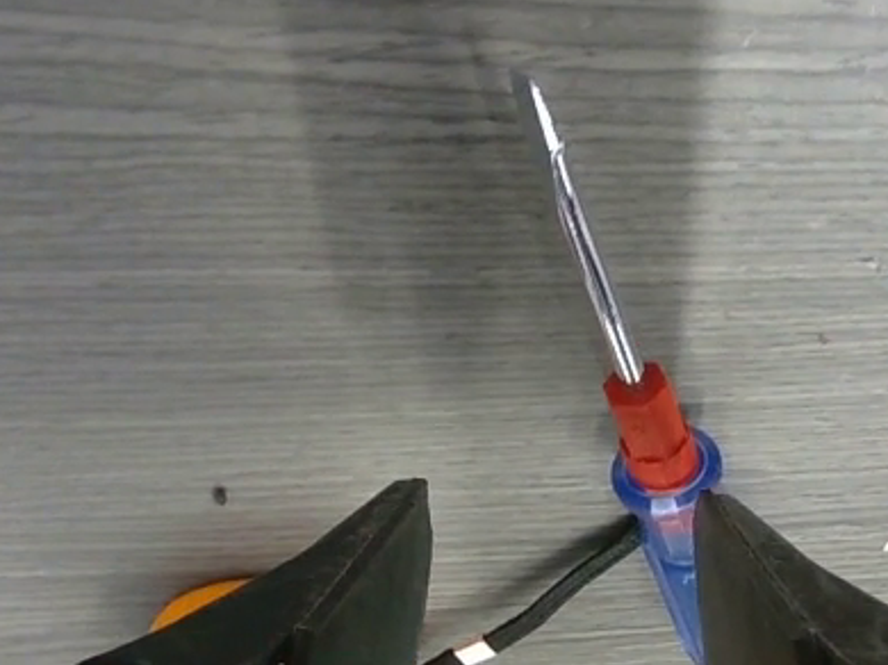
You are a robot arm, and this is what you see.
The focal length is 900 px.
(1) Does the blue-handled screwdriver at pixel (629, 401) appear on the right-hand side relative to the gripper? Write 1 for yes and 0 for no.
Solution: 1
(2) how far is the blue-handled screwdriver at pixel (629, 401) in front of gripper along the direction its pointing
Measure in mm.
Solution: Around 18 mm.
